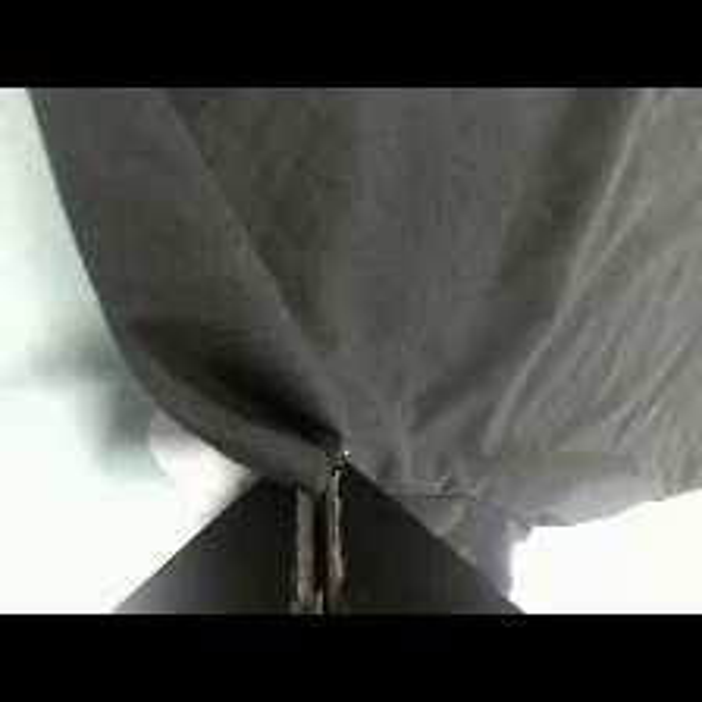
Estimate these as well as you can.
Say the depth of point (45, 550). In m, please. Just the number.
0.167
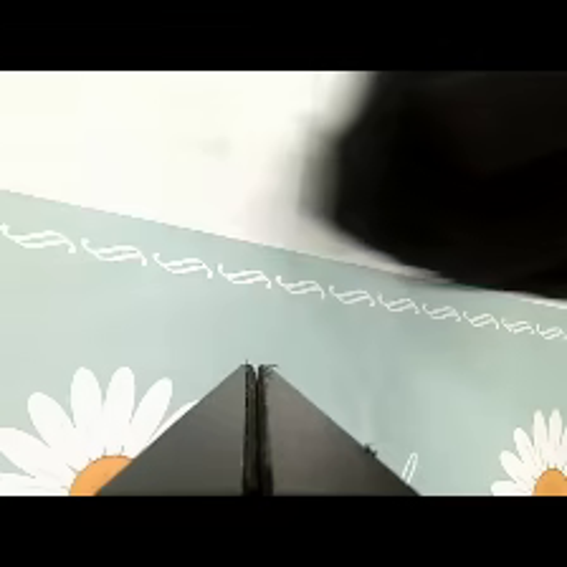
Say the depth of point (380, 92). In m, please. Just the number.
0.348
